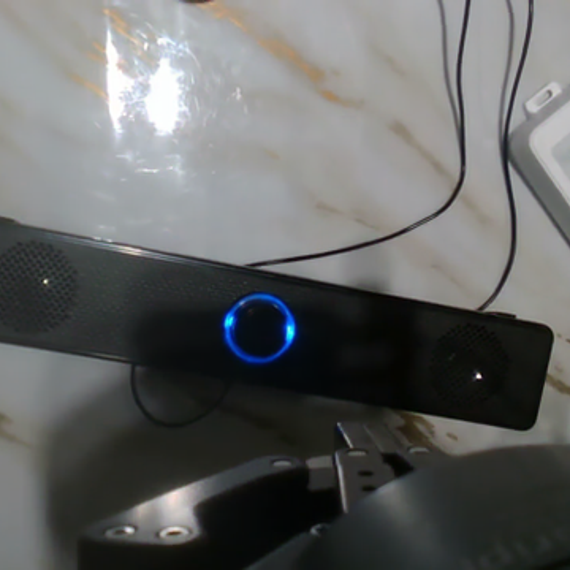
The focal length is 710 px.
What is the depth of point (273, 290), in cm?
36.4
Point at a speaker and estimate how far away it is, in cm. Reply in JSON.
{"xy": [46, 293], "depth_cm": 35.0}
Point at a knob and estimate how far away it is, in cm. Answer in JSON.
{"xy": [262, 330], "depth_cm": 36.4}
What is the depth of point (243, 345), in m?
0.364
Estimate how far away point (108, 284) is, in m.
0.353
